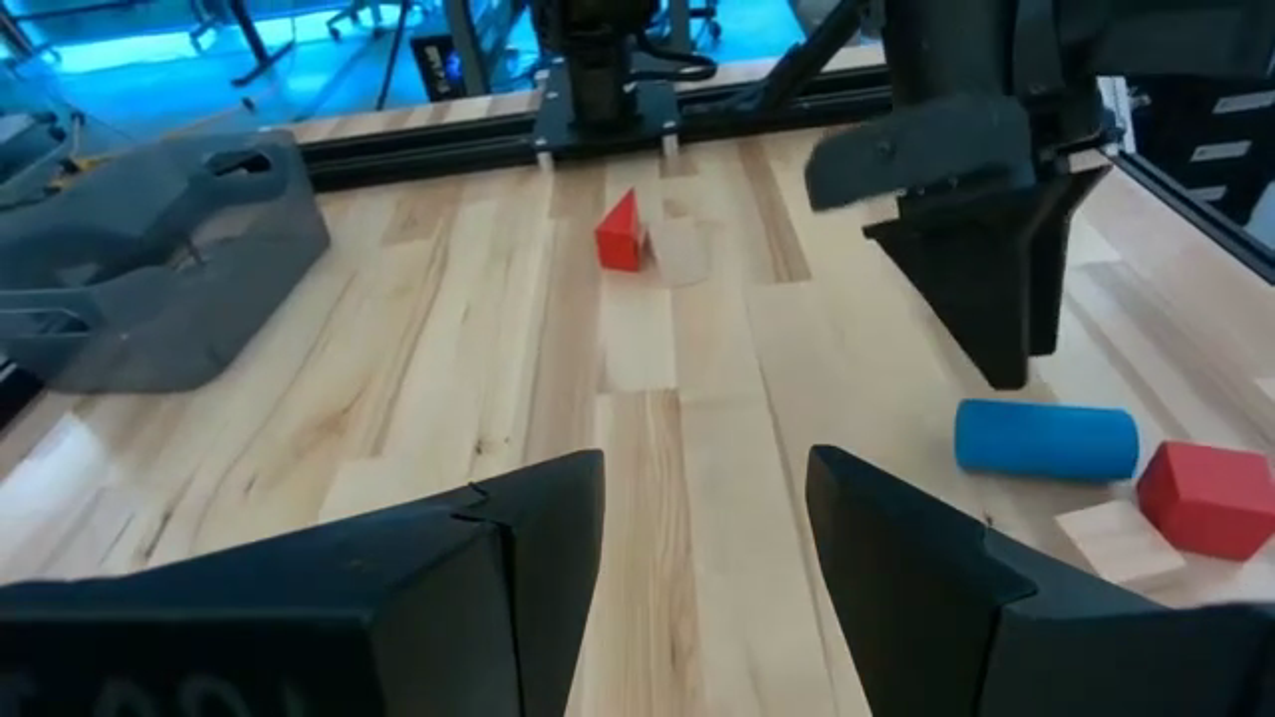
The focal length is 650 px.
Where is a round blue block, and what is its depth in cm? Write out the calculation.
Location: (1020, 439)
Endpoints: (1044, 477), (1049, 406)
Apparent span = √((1049 − 1044)² + (477 − 406)²) = 71 px
Actual span ≈ 3.0 cm
Distance from the camera = focal length × actual span / apparent span = 650 × 3.0 / 71 = 27.5 cm
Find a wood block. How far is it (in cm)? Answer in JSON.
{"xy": [680, 249], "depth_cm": 43.4}
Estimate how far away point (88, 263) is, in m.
0.461
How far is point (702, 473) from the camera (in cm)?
29.9
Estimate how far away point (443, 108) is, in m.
0.688
